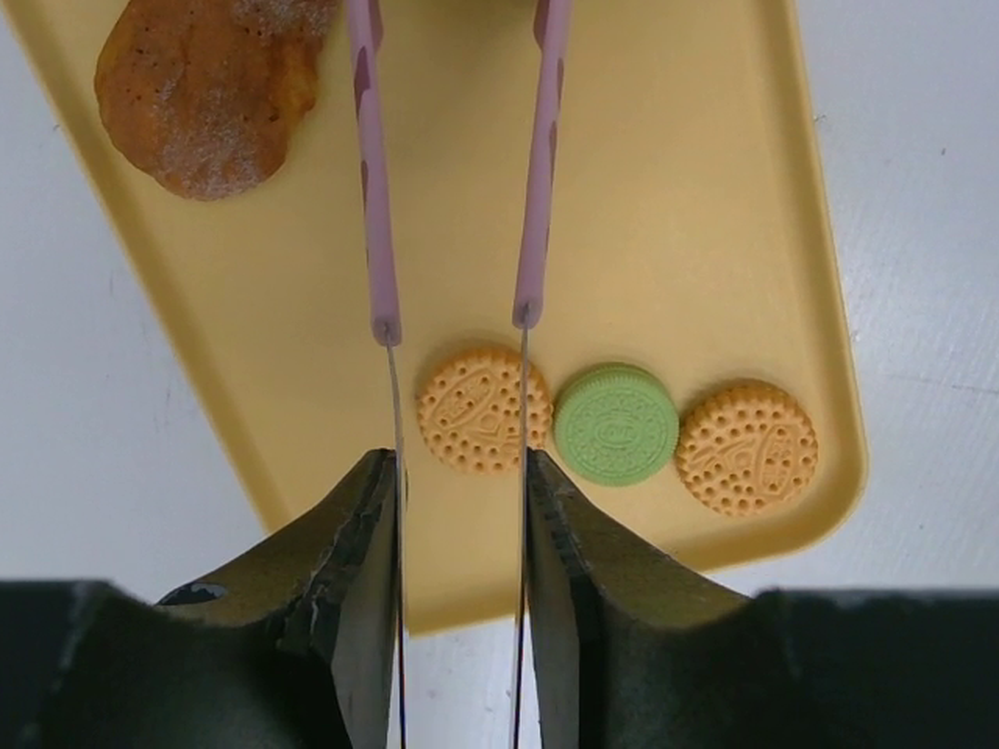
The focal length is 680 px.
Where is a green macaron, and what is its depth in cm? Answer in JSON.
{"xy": [615, 417], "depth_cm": 24.3}
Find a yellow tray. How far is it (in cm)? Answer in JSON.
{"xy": [693, 273], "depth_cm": 22.9}
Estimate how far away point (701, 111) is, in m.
0.21
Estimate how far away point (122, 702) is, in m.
0.04
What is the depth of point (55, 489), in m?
0.29
